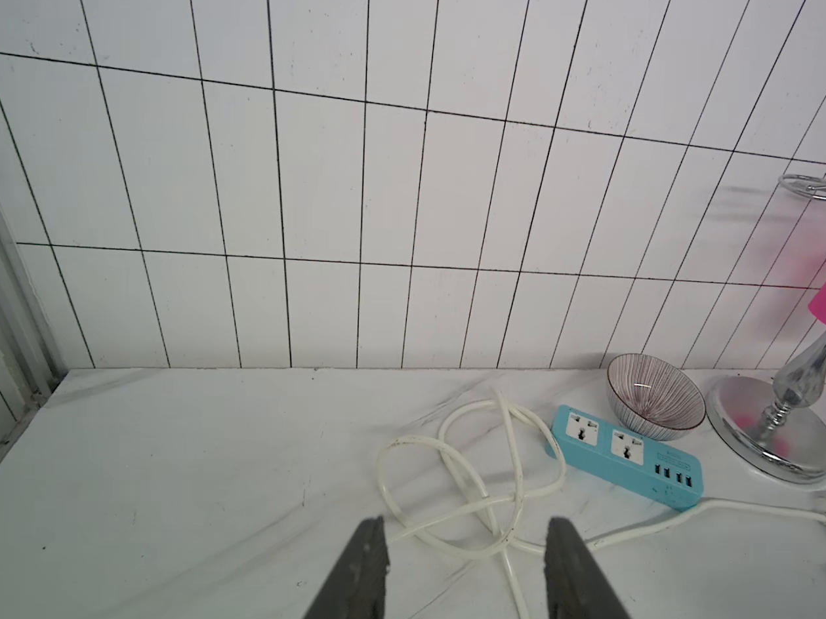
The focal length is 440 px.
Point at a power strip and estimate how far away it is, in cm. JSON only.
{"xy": [655, 470], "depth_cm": 45.2}
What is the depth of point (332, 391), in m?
0.502
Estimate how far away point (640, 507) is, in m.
0.450
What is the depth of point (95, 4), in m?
0.322
